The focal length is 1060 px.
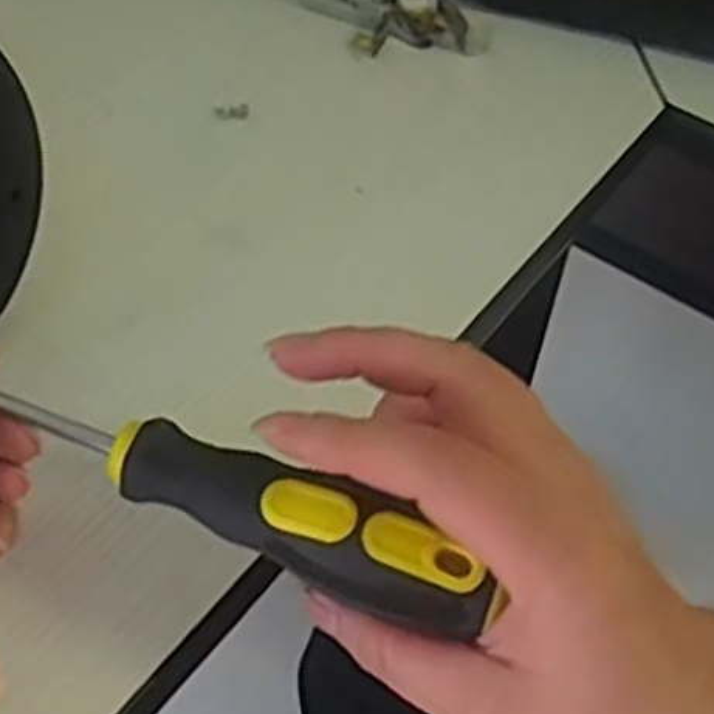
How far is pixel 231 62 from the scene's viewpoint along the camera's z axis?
50.3 cm

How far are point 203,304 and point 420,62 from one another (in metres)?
0.181

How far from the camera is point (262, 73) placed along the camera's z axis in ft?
1.633

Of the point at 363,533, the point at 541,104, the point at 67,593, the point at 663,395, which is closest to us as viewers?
the point at 363,533

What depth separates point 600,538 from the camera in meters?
0.257

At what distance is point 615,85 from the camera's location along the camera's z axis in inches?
20.38

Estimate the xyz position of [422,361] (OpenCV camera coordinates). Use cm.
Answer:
(1.6, 0.1, 26.1)

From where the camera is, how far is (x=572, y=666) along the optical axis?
248mm

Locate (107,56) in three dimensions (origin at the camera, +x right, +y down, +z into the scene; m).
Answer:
(-0.120, -0.145, 0.499)

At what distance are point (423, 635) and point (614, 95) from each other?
1.106 ft

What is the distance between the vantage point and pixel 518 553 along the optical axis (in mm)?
240

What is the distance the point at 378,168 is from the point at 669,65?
17.0cm

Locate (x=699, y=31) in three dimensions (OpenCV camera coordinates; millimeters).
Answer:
(178, -169, 537)

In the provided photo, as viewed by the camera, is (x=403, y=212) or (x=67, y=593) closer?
(x=67, y=593)

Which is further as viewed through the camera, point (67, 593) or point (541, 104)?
point (541, 104)

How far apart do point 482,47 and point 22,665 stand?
350 millimetres

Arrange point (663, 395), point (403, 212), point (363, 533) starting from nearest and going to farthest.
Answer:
point (363, 533)
point (403, 212)
point (663, 395)

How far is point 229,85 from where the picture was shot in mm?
493

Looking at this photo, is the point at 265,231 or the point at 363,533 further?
the point at 265,231

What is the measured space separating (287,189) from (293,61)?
3.35 inches

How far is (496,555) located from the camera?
0.241m

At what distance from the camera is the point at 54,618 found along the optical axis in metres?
0.342

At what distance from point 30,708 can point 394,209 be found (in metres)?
0.242
